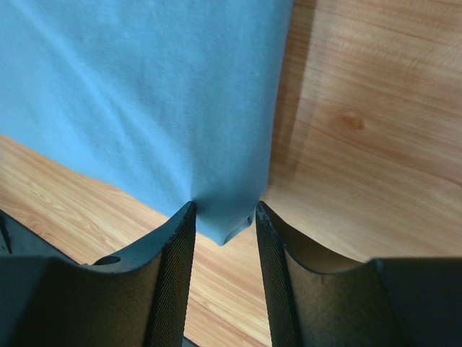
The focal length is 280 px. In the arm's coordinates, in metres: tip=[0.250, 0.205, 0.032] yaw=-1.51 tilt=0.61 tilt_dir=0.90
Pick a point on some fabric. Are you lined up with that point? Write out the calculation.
Fabric: at (148, 95)
Spot straight below the gripper: (233, 201)
Gap right in the picture: about -0.053 m
Gap up in the picture: about 0.053 m
Picture right, in the arm's axes = (cos(yaw), sin(yaw)) = (cos(-1.51), sin(-1.51)) = (0.061, -0.998)
Picture up, in the arm's axes = (-sin(yaw), cos(yaw)) = (0.998, 0.061)
Move = gap right * picture right + gap up * picture up = -0.053 * (0.061, -0.998) + 0.053 * (0.998, 0.061) = (0.050, 0.056) m
Goal = tip + move = (0.250, 0.205) + (0.050, 0.056) = (0.300, 0.261) m
Length of the move = sqrt(0.050^2 + 0.056^2) = 0.075 m
Lined up (within 0.02 m)? 0.075 >= 0.02, so no
